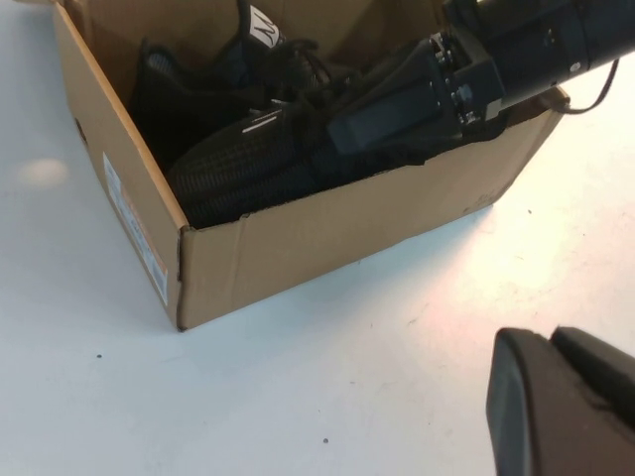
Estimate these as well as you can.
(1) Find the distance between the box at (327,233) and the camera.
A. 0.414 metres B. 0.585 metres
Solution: A
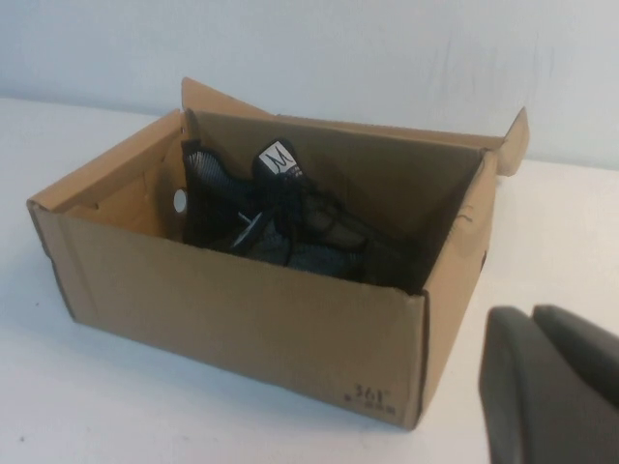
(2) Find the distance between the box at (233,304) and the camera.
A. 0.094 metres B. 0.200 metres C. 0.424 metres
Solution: C
